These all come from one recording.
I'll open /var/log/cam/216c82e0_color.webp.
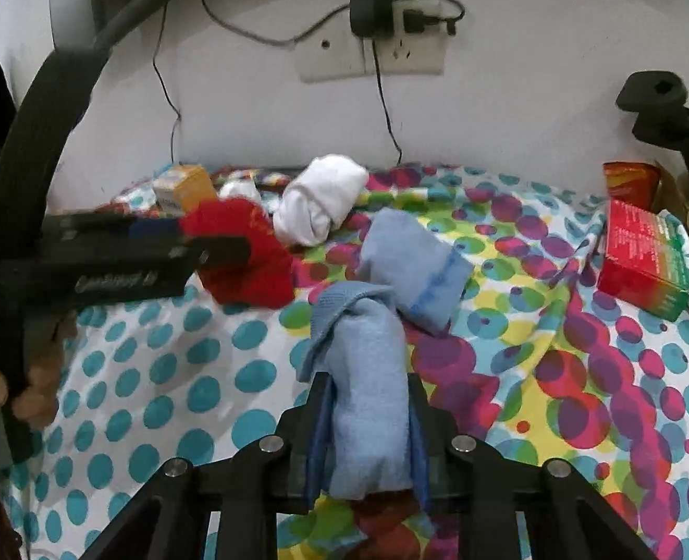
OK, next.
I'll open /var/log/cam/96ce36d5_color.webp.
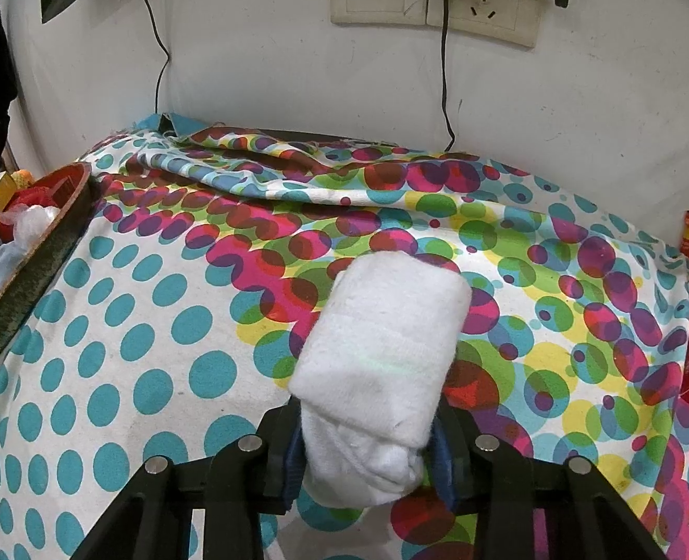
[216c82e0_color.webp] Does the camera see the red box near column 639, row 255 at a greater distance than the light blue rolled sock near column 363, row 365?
yes

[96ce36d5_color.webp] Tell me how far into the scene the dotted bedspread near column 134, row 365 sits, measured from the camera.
It's 14.0 cm away.

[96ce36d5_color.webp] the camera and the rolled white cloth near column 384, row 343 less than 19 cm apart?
yes

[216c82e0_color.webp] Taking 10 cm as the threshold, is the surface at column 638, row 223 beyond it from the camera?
yes

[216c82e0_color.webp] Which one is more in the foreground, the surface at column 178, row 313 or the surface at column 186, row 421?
That would be the surface at column 186, row 421.

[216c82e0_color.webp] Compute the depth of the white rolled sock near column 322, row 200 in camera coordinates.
The white rolled sock near column 322, row 200 sits about 24.2 cm away.

